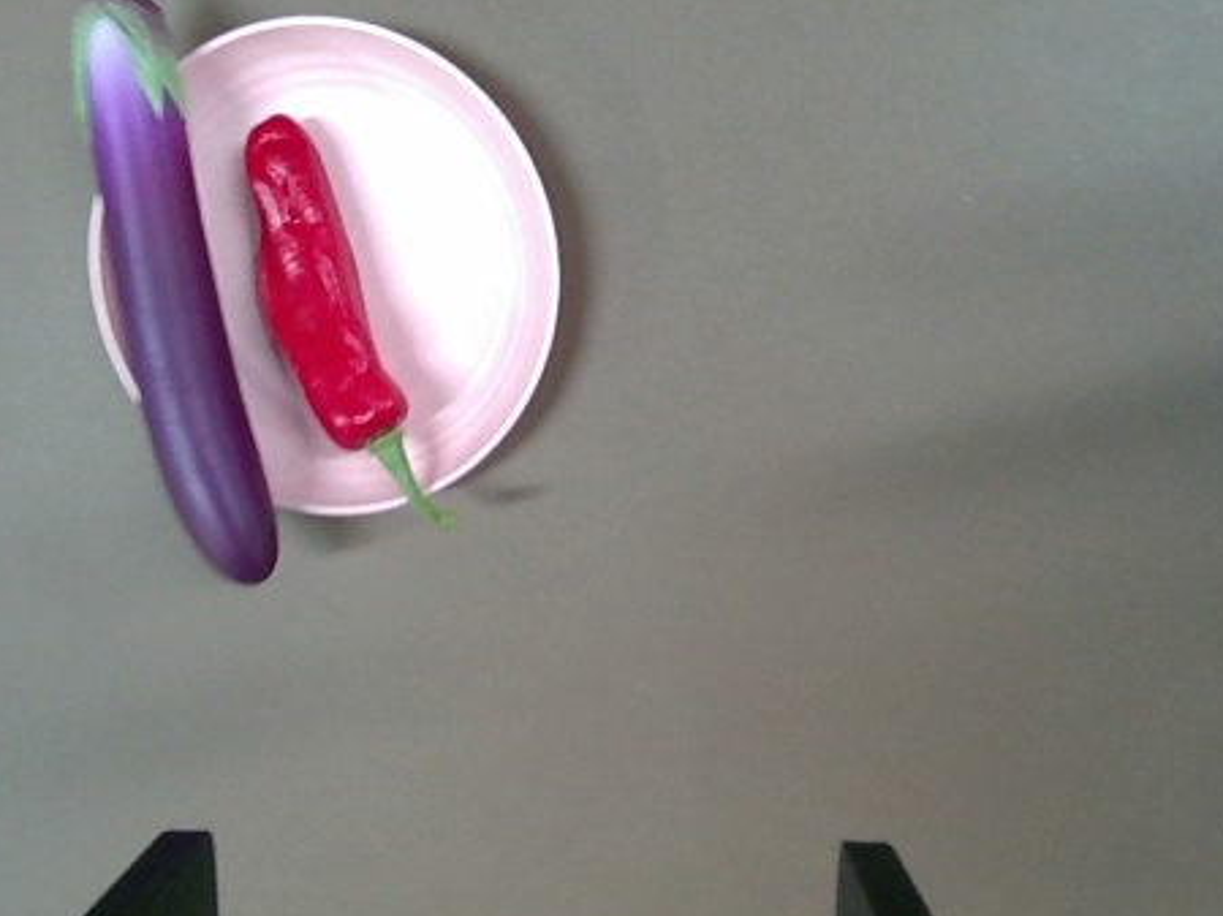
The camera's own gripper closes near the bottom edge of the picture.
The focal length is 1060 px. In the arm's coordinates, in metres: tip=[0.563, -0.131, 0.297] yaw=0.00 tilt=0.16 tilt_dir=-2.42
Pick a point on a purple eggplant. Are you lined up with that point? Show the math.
Purple eggplant: at (126, 58)
Spot straight below the gripper: (657, 511)
Error right in the image ≈ -0.188 m
Error up in the image ≈ 0.182 m
Image right, in the arm's axes = (cos(yaw), sin(yaw)) = (cos(0.00), sin(0.00)) = (1.000, 0.000)
Image up, in the arm's axes = (-sin(yaw), cos(yaw)) = (0.000, 1.000)
Move = error right × image right + error up × image up = -0.188 × (1.000, 0.000) + 0.182 × (0.000, 1.000) = (-0.188, 0.182) m
Goal = tip + move = (0.563, -0.131) + (-0.188, 0.182) = (0.375, 0.051) m
Distance to move = √((-0.188)² + 0.182²) = 0.262 m
Lined up (within 0.02 m)? 0.262 ≥ 0.02, so no
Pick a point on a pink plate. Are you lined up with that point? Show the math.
Pink plate: at (433, 172)
Spot straight below the gripper: (657, 511)
Error right in the image ≈ -0.090 m
Error up in the image ≈ 0.144 m
Image right, in the arm's axes = (cos(yaw), sin(yaw)) = (cos(0.00), sin(0.00)) = (1.000, 0.000)
Image up, in the arm's axes = (-sin(yaw), cos(yaw)) = (0.000, 1.000)
Move = error right × image right + error up × image up = -0.090 × (1.000, 0.000) + 0.144 × (0.000, 1.000) = (-0.090, 0.144) m
Goal = tip + move = (0.563, -0.131) + (-0.090, 0.144) = (0.473, 0.013) m
Distance to move = √((-0.090)² + 0.144²) = 0.170 m
Lined up (within 0.02 m)? 0.170 ≥ 0.02, so no
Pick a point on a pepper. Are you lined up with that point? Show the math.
Pepper: at (311, 289)
Spot straight below the gripper: (657, 511)
Error right in the image ≈ -0.134 m
Error up in the image ≈ 0.098 m
Image right, in the arm's axes = (cos(yaw), sin(yaw)) = (cos(0.00), sin(0.00)) = (1.000, 0.000)
Image up, in the arm's axes = (-sin(yaw), cos(yaw)) = (0.000, 1.000)
Move = error right × image right + error up × image up = -0.134 × (1.000, 0.000) + 0.098 × (0.000, 1.000) = (-0.134, 0.098) m
Goal = tip + move = (0.563, -0.131) + (-0.134, 0.098) = (0.429, -0.033) m
Distance to move = √((-0.134)² + 0.098²) = 0.166 m
Lined up (within 0.02 m)? 0.166 ≥ 0.02, so no
